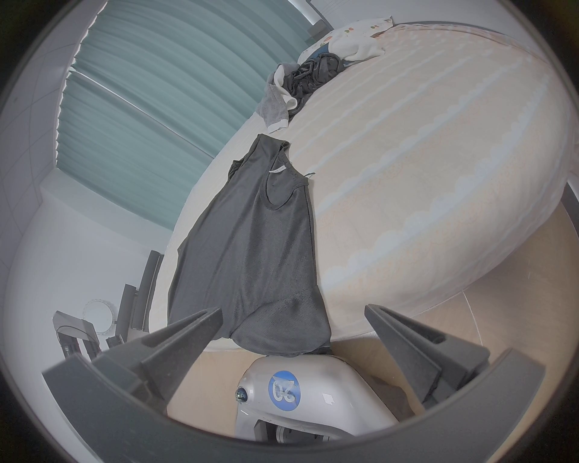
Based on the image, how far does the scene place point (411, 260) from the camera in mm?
103

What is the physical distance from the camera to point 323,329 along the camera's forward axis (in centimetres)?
13.4

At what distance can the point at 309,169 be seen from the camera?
228 millimetres

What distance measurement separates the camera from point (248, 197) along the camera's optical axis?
12.60 inches

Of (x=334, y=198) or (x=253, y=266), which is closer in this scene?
(x=334, y=198)

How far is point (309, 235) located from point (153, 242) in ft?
9.359

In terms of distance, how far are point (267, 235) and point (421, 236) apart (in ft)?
0.593

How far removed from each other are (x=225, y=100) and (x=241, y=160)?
4.614 ft

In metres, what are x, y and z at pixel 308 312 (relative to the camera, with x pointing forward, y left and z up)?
(0.141, -0.019, -0.078)

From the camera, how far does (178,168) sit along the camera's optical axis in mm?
1650

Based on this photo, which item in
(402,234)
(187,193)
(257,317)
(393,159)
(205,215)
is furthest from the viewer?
(187,193)

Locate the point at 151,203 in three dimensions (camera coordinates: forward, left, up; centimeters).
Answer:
(191.0, 212.0, 42.7)

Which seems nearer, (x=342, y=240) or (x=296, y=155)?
(x=342, y=240)

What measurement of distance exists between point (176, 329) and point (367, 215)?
0.162 m

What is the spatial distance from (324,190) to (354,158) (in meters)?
0.056

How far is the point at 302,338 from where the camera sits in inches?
5.69

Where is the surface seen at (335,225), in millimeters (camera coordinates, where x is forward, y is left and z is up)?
(157, -48, 6)

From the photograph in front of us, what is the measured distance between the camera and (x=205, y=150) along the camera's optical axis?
61.92 inches

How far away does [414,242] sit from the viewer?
0.103 meters

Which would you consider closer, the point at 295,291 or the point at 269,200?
the point at 295,291

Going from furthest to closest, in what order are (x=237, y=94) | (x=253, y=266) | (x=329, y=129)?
(x=237, y=94) → (x=329, y=129) → (x=253, y=266)

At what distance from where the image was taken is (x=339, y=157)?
0.641ft

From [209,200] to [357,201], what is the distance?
608mm
